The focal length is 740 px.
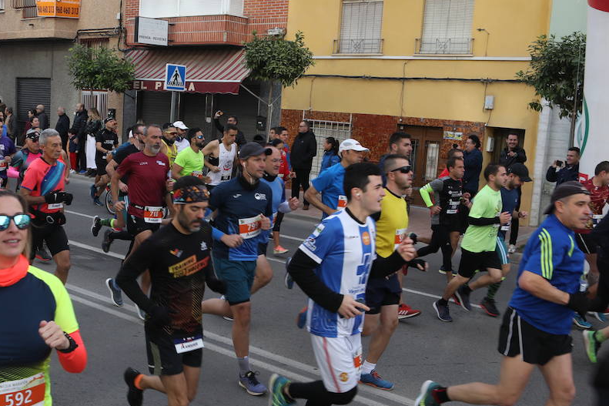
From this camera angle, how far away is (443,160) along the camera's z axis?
1857 centimetres

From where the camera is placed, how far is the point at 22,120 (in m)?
29.5

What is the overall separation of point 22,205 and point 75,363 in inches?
28.0

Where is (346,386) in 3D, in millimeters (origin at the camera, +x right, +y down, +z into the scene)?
(249, 1115, 4554)

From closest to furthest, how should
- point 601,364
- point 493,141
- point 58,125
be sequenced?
point 601,364 → point 493,141 → point 58,125

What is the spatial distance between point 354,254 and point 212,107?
63.3 feet

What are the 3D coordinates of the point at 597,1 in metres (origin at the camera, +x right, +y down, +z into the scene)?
(4.00, -2.76, 10.93)

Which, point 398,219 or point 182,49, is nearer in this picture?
point 398,219

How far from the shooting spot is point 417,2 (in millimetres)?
18688

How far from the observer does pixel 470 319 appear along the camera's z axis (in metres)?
8.61

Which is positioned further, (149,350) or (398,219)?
(398,219)

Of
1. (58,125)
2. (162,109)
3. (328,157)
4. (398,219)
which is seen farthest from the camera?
(162,109)

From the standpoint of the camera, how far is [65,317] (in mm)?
3027

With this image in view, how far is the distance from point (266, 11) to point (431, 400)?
60.2 ft

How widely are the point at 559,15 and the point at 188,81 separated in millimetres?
10485

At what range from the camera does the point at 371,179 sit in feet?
15.5

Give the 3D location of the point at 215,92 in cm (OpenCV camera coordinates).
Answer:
(-262, -324, 2173)

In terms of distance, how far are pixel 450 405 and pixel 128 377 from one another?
261cm

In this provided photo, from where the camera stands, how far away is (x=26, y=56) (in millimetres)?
29005

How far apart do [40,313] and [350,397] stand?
91.5 inches

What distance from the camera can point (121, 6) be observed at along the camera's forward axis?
25744 millimetres

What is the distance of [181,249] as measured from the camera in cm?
446

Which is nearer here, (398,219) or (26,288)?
(26,288)
